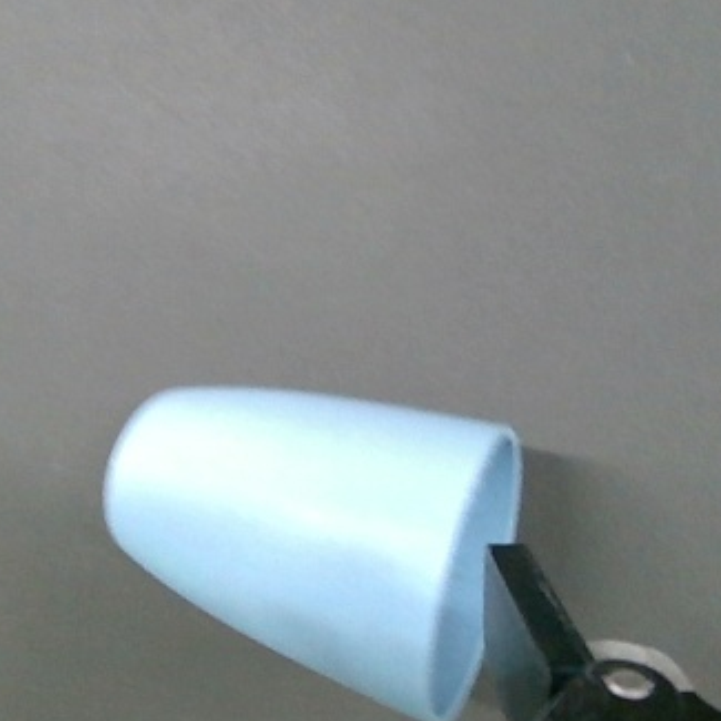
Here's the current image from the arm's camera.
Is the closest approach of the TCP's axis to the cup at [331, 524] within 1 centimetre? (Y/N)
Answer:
N
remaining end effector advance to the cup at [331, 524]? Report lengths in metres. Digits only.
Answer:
0.045
